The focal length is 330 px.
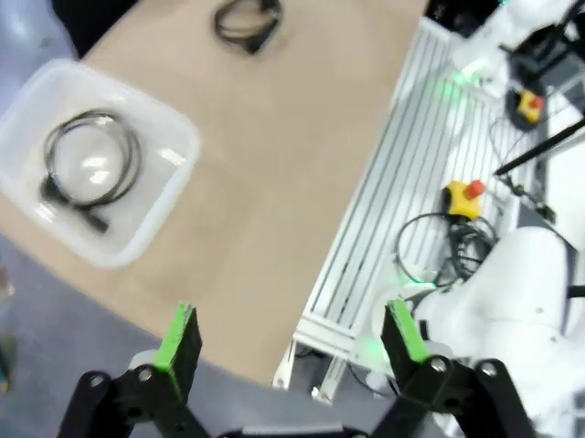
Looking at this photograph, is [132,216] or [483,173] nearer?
[132,216]

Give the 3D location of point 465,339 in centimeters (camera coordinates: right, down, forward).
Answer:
(24.4, 15.9, 40.1)

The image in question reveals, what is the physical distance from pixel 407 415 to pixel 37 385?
172.2 cm

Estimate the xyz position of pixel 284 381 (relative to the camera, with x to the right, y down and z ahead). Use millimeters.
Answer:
(-25, 641, 1265)

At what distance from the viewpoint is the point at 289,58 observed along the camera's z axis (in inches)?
23.08

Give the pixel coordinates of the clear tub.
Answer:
(156, 208)

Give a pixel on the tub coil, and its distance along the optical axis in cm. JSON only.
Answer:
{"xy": [90, 170], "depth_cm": 47.5}

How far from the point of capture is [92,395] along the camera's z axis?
0.253ft

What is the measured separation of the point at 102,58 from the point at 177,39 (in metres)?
0.156

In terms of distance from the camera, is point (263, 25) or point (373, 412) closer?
point (263, 25)

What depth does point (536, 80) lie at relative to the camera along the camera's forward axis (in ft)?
6.708

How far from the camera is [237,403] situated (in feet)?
4.120

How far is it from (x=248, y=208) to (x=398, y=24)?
583mm

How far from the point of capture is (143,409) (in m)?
0.087

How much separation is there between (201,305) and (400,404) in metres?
0.427

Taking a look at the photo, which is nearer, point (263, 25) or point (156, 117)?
point (156, 117)

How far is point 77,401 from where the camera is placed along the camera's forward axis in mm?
74

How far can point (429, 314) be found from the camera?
0.486m

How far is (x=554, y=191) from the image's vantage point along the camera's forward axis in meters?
0.781
